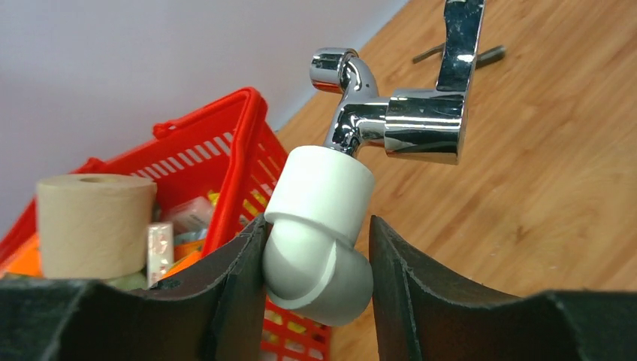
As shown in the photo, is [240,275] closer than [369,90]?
Yes

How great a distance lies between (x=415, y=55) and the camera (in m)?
0.618

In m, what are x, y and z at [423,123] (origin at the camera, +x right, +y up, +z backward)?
(0.037, 0.023, -0.123)

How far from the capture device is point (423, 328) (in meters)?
0.070

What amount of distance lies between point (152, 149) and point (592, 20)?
0.621 m

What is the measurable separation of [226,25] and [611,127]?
599mm

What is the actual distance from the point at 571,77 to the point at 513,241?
247 millimetres

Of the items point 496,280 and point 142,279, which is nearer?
point 496,280

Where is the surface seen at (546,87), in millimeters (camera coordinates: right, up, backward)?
(298, 129, -431)

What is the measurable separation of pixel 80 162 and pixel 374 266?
2.082ft

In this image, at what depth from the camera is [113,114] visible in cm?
56.2

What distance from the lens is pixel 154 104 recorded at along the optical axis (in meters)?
0.589

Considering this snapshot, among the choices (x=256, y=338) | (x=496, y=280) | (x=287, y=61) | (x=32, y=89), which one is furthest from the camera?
(x=287, y=61)

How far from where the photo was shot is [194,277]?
79 mm

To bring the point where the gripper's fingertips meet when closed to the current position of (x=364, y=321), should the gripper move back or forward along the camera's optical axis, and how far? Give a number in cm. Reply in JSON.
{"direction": "forward", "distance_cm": 23.1}

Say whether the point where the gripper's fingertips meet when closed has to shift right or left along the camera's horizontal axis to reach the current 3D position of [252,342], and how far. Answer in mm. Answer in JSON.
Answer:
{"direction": "left", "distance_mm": 21}

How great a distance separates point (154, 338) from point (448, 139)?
4.31 inches

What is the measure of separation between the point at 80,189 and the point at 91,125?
275 mm

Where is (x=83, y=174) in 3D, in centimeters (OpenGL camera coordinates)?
(-30.6, 1.1, -40.7)

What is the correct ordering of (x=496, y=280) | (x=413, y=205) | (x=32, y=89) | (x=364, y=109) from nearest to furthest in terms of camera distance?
(x=364, y=109) < (x=496, y=280) < (x=413, y=205) < (x=32, y=89)

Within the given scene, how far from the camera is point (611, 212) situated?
316 millimetres

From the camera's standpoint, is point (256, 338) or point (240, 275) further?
point (256, 338)

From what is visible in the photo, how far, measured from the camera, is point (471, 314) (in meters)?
0.048

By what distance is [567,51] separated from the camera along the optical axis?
44.6cm

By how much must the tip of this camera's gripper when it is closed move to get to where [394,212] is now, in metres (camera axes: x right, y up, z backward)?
(0.097, -0.022, -0.294)

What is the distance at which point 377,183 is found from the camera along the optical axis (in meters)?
0.487

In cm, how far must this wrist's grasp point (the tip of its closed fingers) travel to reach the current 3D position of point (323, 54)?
8.2
